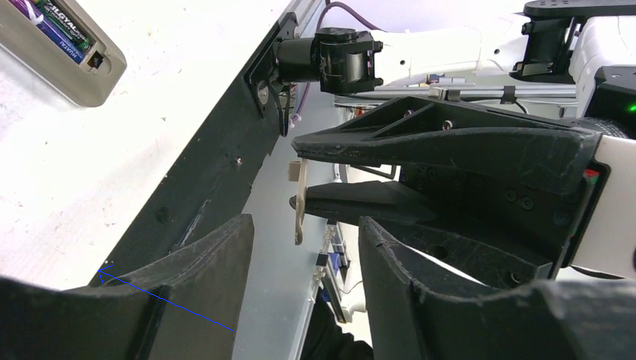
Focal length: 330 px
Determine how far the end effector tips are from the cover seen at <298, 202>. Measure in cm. Around 1.8 cm, I'd say.
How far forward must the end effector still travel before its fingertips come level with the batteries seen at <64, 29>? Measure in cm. Around 10.3 cm forward.
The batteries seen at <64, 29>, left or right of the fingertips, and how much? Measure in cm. Roughly 14.2 cm left.
